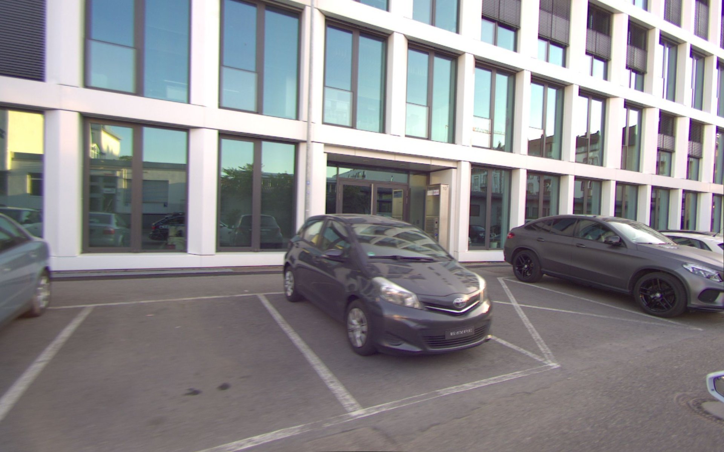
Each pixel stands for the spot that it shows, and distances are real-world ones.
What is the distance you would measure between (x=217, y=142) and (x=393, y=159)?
201 inches

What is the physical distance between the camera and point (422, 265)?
4279mm

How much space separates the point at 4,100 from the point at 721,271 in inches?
526

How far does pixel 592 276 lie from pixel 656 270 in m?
1.18

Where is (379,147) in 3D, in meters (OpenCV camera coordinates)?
(0.42, -2.30, 10.86)

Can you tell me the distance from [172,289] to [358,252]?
4.18m

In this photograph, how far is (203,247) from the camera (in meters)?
8.88

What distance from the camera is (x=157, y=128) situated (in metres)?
8.63

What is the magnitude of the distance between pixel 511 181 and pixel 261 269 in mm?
9508

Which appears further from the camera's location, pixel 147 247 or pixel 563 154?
pixel 563 154

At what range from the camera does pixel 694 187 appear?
1949cm

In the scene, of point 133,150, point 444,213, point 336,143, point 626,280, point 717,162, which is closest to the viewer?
point 626,280

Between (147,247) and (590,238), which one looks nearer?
(590,238)

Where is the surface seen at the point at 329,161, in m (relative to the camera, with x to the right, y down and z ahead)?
(-1.12, -2.07, 11.88)

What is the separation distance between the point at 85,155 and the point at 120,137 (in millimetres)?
803

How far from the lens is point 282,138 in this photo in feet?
32.8

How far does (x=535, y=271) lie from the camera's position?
8.97m

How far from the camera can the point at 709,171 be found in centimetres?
2043

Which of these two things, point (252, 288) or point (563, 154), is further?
point (563, 154)

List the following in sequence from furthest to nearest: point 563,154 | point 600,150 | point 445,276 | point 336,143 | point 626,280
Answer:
1. point 600,150
2. point 563,154
3. point 336,143
4. point 626,280
5. point 445,276

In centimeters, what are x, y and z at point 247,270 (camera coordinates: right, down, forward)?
(-277, 95, 879)

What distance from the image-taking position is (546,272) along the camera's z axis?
8761 mm

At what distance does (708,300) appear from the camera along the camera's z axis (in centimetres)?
611
